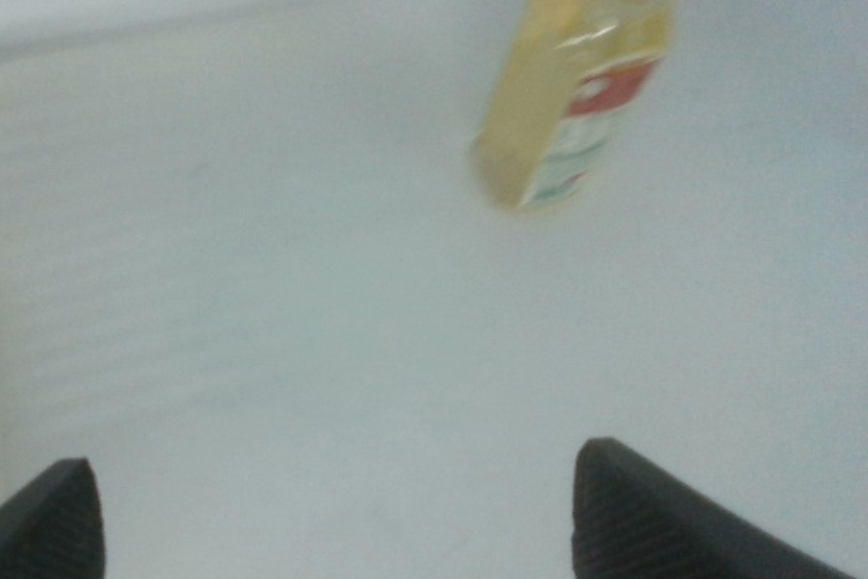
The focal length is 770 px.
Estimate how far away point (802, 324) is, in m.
0.45
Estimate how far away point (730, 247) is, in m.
0.47
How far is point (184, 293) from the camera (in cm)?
44.4
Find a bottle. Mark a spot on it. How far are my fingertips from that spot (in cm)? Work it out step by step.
Where the fingertips would meet: at (352, 498), depth ≈ 11.9 cm
Bottle: at (591, 43), depth ≈ 34.9 cm
Forward = object depth − fingertip depth = 34.9 − 11.9 = 23.0 cm
Right of the fingertips ≈ 11.4 cm
Down from the fingertips ≈ -14.9 cm
Distance = √(forward² + right² + down²) = √(23.0² + 11.4² + (-14.9)²) = 29.7 cm
